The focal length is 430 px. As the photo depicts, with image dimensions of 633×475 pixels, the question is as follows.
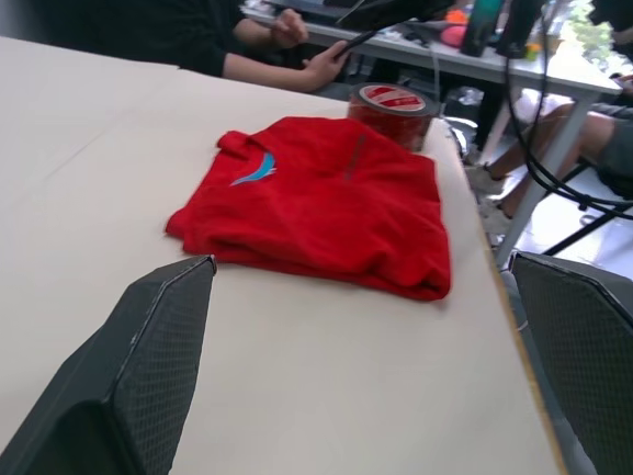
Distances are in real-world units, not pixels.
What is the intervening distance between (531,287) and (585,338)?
0.065ft

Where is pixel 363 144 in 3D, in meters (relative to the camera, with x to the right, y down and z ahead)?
(0.051, -0.102, 0.473)

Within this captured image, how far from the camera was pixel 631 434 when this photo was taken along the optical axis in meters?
0.06

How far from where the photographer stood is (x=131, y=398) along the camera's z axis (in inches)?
2.33

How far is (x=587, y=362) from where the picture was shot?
74mm

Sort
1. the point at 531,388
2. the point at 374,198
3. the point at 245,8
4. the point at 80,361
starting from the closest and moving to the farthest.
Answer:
the point at 80,361, the point at 531,388, the point at 374,198, the point at 245,8

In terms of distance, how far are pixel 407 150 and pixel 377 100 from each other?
0.09 metres

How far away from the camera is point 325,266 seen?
313 mm

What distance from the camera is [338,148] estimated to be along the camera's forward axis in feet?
1.52

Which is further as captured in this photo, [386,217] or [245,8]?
[245,8]

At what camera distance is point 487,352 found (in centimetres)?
29.0

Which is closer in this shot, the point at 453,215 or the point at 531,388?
the point at 531,388

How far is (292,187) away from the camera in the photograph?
40.0cm

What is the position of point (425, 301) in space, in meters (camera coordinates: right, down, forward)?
(0.079, 0.047, 0.318)

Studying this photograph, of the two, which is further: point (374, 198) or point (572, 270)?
point (374, 198)

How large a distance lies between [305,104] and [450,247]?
306mm

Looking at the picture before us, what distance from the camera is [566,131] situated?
1.08 meters

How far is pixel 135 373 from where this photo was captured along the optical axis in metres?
0.06

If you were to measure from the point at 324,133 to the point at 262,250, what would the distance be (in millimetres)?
212

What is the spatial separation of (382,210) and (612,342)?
30.3cm

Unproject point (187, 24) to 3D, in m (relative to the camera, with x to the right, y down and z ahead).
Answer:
(-0.266, -0.436, 0.869)

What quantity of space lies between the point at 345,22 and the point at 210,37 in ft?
2.04

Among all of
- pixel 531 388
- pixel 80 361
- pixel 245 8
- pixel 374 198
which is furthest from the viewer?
pixel 245 8
